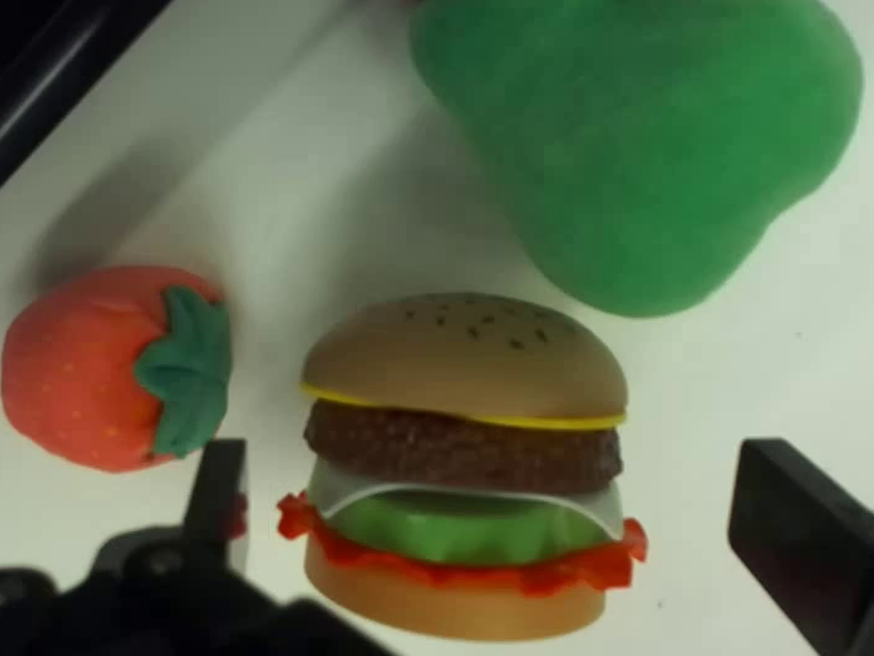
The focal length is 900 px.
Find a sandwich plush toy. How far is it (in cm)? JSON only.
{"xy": [465, 452], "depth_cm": 15.7}
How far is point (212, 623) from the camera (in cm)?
9.8
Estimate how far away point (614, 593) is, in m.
0.251
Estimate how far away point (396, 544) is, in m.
0.160
